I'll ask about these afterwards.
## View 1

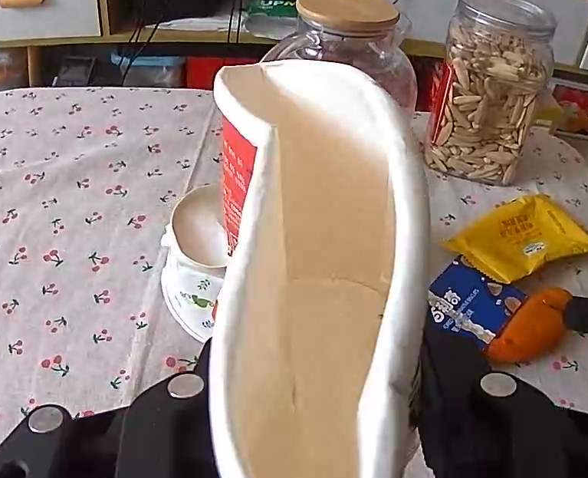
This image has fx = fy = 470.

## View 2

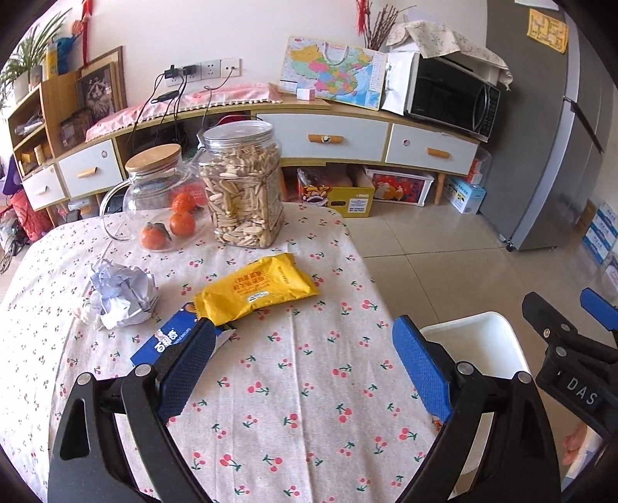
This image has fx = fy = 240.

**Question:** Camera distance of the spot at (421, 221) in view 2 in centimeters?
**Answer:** 94.1

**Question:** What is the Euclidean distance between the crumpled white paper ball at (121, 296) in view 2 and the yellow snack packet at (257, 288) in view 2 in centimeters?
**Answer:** 15.6

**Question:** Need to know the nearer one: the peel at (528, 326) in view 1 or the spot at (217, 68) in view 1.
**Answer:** peel at (528, 326) in view 1

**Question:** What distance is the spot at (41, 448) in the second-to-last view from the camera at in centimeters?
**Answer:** 6.6

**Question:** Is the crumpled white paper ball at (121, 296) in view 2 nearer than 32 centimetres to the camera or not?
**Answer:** yep

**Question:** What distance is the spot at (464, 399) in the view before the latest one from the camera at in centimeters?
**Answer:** 7.9

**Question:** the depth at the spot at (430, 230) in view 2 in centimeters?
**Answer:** 90.3

